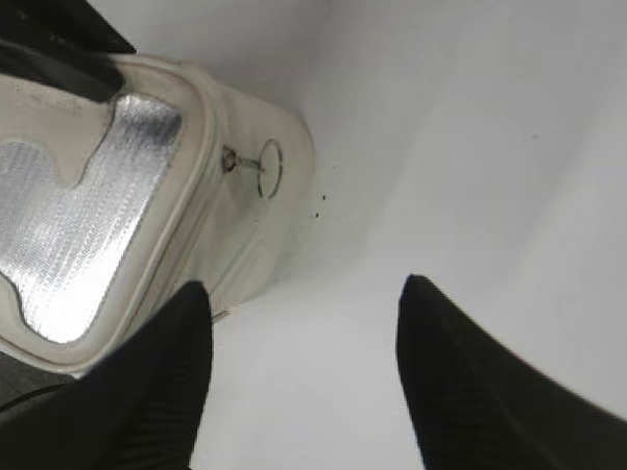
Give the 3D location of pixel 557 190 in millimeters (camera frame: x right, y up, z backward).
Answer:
(128, 24, -270)

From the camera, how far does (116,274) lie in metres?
0.21

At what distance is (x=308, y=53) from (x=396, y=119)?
7.3cm

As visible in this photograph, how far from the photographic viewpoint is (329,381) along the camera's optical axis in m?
0.31

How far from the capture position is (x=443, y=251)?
288mm

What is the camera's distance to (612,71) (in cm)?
26.2

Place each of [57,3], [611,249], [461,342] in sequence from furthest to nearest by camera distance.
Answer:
[611,249]
[57,3]
[461,342]

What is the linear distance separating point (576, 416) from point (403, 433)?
9.54 inches

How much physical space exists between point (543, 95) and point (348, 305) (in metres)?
0.16

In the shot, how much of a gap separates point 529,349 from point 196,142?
200 millimetres

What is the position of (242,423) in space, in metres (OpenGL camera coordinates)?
(-0.045, -0.119, -0.330)

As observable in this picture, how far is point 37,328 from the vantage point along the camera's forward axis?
8.40 inches

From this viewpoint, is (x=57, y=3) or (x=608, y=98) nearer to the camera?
(x=57, y=3)

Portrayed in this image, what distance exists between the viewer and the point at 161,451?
85mm

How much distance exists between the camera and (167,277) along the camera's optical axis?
212 mm

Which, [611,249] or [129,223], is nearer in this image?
[129,223]

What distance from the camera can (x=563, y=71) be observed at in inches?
10.60

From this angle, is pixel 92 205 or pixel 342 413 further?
pixel 342 413

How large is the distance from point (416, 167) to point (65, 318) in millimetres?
195

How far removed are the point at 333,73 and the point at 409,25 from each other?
0.172 feet

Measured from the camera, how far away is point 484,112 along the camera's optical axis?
28.2cm

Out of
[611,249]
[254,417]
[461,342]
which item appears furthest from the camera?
[254,417]

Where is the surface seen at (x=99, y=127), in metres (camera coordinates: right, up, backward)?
(-0.093, 0.047, -0.221)
